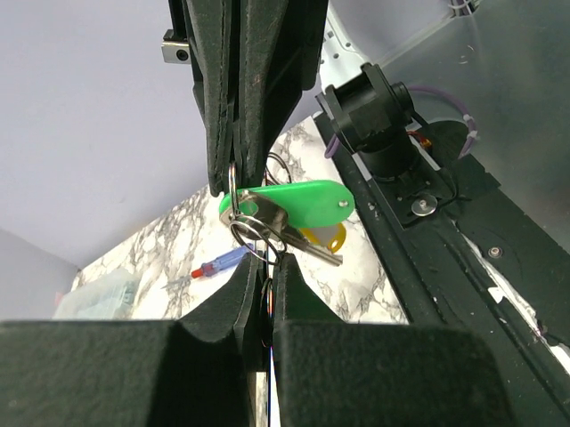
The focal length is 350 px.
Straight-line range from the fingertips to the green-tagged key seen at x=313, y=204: 4.0 centimetres.
